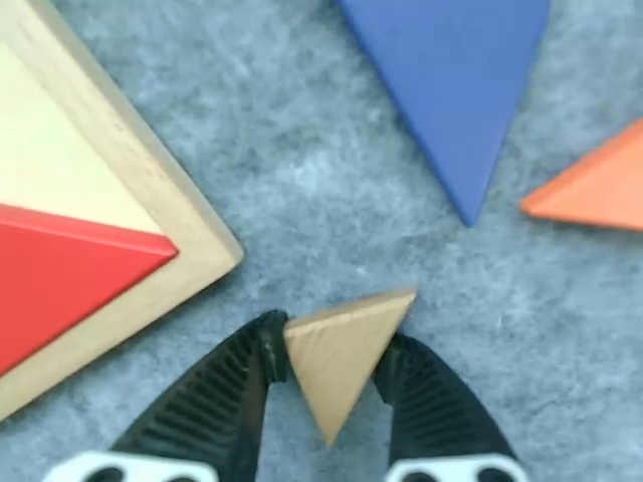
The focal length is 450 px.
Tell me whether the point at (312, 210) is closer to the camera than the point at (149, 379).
Yes
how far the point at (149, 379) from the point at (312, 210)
74 millimetres
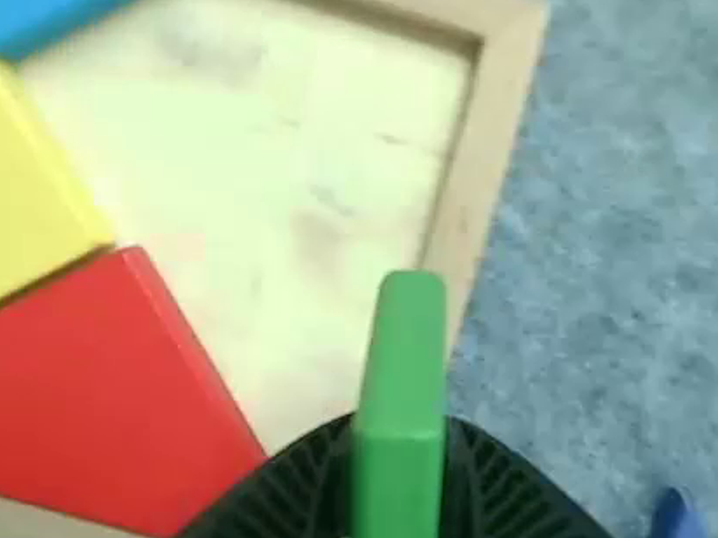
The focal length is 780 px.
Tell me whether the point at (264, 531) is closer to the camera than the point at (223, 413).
Yes
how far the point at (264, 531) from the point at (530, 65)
92 millimetres
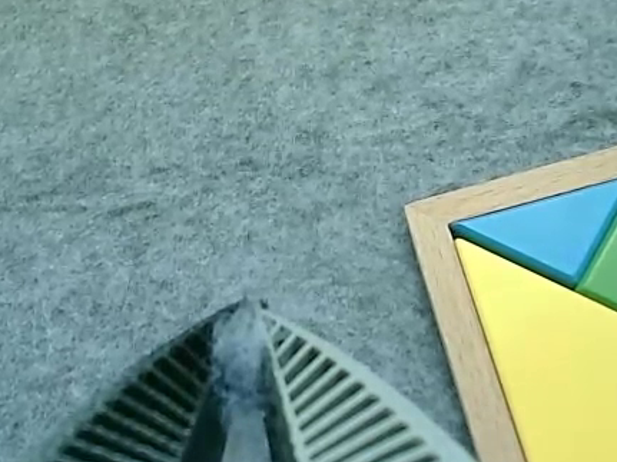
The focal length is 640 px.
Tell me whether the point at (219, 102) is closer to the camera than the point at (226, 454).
No
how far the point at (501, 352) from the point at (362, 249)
48 millimetres
